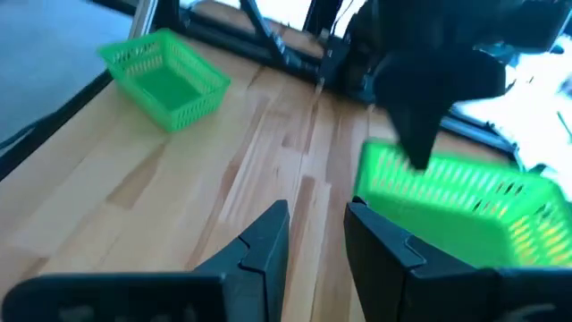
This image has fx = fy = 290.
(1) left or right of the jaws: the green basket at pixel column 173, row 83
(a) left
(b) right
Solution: a
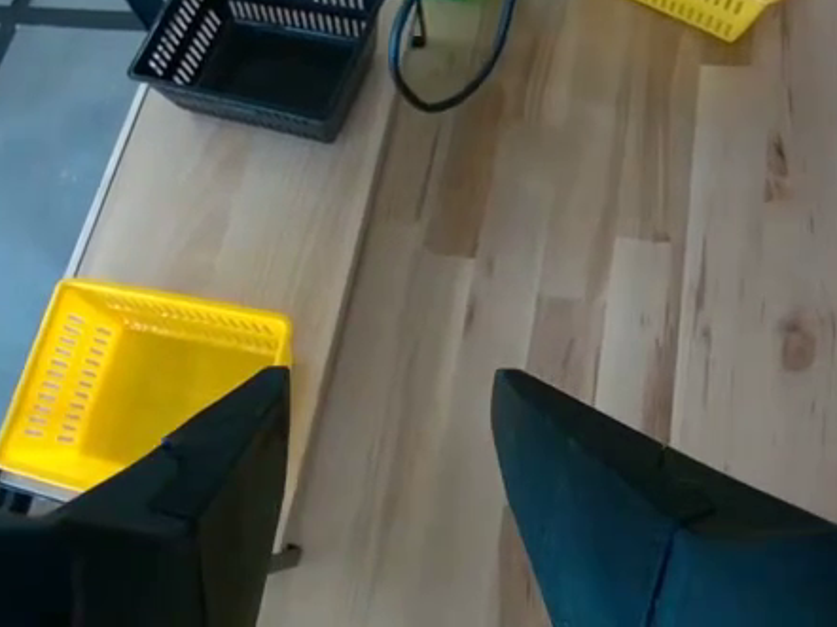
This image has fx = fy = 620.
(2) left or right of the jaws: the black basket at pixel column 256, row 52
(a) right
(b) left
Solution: b
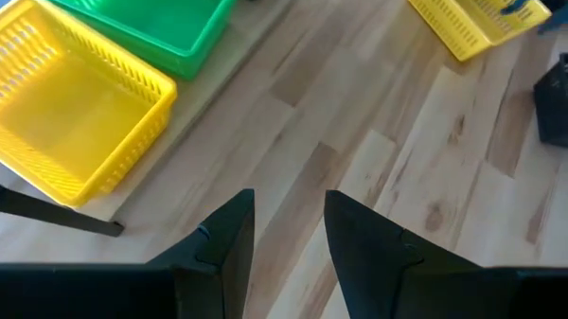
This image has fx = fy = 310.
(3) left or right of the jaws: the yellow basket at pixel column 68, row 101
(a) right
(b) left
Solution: b
